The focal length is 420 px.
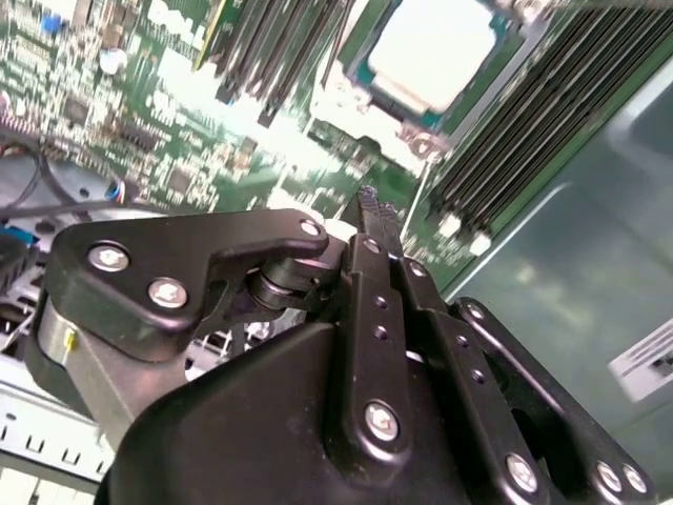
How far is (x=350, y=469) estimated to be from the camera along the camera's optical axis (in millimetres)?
59

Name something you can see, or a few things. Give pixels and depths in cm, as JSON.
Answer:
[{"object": "pale cpu", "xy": [431, 54], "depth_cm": 17.8}]

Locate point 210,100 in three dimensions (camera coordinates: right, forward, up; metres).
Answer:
(-0.060, 0.200, 0.072)

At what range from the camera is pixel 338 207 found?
0.228 metres

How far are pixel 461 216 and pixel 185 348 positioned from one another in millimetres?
171

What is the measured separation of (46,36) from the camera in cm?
18.8

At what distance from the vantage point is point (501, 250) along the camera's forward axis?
22.7 cm

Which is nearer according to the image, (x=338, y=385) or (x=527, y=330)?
(x=338, y=385)

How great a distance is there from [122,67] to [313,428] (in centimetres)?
19.7

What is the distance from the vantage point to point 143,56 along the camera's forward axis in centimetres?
19.1

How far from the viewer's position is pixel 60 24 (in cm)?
18.3

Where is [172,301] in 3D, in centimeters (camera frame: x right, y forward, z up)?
(-2.7, 7.0, -0.9)

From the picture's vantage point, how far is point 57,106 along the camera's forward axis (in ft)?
0.673

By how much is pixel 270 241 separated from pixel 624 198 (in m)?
0.153

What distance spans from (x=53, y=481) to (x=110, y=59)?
226 mm

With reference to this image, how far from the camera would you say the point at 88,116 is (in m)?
0.207

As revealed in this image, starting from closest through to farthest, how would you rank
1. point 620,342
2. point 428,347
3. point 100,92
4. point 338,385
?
point 338,385, point 428,347, point 620,342, point 100,92

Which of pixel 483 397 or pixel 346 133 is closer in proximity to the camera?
pixel 483 397
